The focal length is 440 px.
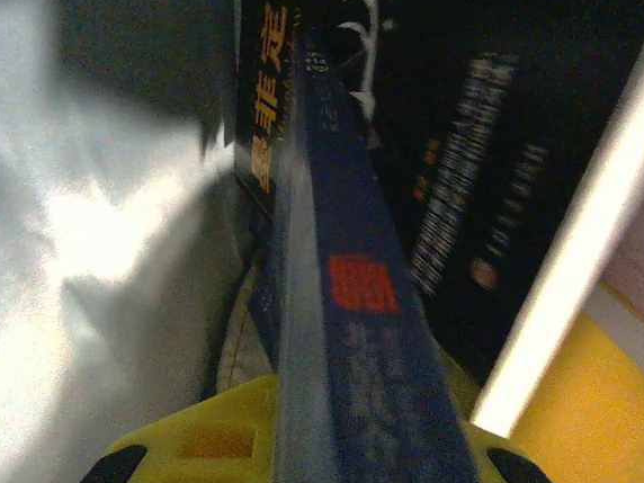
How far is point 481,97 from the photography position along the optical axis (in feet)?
0.304

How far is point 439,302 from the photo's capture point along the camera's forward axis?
110 mm

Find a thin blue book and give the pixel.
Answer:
(351, 307)

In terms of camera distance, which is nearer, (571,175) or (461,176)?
(571,175)

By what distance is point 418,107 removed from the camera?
0.112 metres

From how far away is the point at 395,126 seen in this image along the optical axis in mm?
121

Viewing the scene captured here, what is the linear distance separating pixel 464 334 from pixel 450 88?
57 millimetres

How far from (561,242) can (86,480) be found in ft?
0.274

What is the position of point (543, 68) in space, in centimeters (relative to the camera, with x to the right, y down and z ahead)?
(4.0, -3.1, 8.0)

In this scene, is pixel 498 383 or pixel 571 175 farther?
pixel 498 383

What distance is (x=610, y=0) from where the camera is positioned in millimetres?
70

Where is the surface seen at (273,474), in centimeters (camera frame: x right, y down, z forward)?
(-0.6, 3.0, 5.7)

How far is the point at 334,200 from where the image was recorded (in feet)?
0.225

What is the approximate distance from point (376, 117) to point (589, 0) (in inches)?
2.41

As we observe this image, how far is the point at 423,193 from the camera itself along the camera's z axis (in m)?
0.113

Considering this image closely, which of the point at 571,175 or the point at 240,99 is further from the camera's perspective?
the point at 240,99

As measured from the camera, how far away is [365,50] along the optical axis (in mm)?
129
